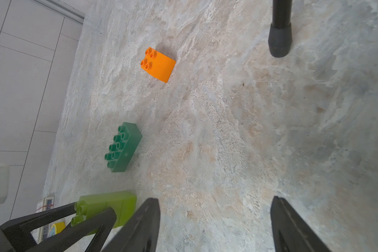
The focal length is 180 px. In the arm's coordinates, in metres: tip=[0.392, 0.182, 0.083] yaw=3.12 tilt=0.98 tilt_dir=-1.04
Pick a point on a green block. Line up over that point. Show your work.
Green block: pixel (109, 206)
Spot straight below the gripper: (266, 192)
Error right in the picture ≈ -0.190 m
Error up in the picture ≈ -0.027 m
Picture right, in the arm's axes = (cos(yaw), sin(yaw)) = (cos(3.12), sin(3.12)) = (-1.000, 0.022)
Picture up, in the arm's axes = (-sin(yaw), cos(yaw)) = (-0.022, -1.000)
Move = error right × picture right + error up × picture up = -0.190 × (-1.000, 0.022) + (-0.027) × (-0.022, -1.000) = (0.191, 0.023) m
Target = tip + move = (0.392, 0.182) + (0.191, 0.023) = (0.583, 0.205) m
Length of the move = √(0.191² + 0.023²) = 0.192 m
Lined up to begin with (within 0.02 m)? 0.192 ≥ 0.02, so no
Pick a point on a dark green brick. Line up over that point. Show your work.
Dark green brick: pixel (122, 147)
Spot straight below the gripper: (266, 192)
Error right in the picture ≈ -0.203 m
Error up in the picture ≈ 0.040 m
Picture right, in the arm's axes = (cos(yaw), sin(yaw)) = (cos(3.12), sin(3.12)) = (-1.000, 0.022)
Picture up, in the arm's axes = (-sin(yaw), cos(yaw)) = (-0.022, -1.000)
Move = error right × picture right + error up × picture up = -0.203 × (-1.000, 0.022) + 0.040 × (-0.022, -1.000) = (0.202, -0.044) m
Target = tip + move = (0.392, 0.182) + (0.202, -0.044) = (0.594, 0.138) m
Length of the move = √(0.202² + (-0.044)²) = 0.207 m
Lined up to begin with (within 0.02 m)? 0.207 ≥ 0.02, so no
